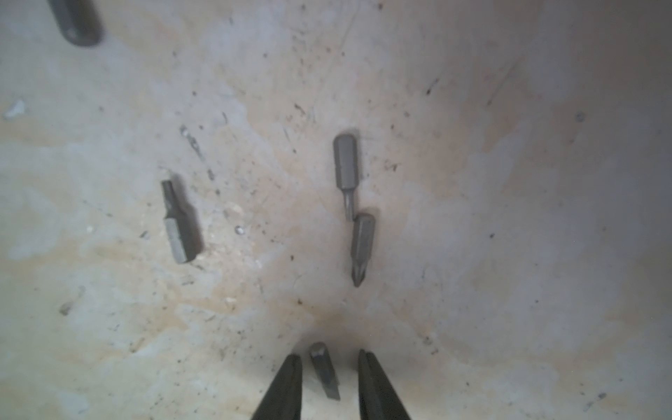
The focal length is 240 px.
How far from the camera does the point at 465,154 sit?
7.6 centimetres

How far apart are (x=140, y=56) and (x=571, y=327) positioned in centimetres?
17.4

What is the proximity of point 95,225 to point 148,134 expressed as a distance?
35mm

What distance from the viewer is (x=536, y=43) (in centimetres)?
6.8

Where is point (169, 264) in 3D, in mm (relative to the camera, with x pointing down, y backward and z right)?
(14, -82, -57)

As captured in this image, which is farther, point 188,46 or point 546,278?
point 546,278

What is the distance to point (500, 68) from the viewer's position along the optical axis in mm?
70

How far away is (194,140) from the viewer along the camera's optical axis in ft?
0.24

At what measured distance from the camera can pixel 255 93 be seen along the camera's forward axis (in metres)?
0.07

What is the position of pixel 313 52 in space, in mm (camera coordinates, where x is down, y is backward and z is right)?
(-44, -67, -5)

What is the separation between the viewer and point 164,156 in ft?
0.24

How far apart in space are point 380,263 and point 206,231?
0.06 metres

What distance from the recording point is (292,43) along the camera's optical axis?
2.61 inches

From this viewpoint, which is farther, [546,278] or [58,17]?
[546,278]

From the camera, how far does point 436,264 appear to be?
0.09 m

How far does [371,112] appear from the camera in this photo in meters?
0.07

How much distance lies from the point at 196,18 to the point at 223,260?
0.07 metres

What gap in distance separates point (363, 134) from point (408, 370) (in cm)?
8.7

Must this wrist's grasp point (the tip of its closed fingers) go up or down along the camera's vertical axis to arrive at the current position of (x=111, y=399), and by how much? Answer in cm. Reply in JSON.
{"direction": "down", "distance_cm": 1.8}

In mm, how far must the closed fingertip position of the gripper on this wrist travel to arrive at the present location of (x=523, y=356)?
78

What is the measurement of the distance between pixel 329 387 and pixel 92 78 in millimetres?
124

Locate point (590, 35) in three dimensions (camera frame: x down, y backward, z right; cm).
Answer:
(-5.0, -6.8, 7.5)

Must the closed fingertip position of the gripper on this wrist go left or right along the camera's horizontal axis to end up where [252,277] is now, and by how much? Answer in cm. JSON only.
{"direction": "left", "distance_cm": 2.9}

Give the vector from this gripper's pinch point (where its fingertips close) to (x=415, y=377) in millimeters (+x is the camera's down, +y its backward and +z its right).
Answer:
(10, -2, 34)
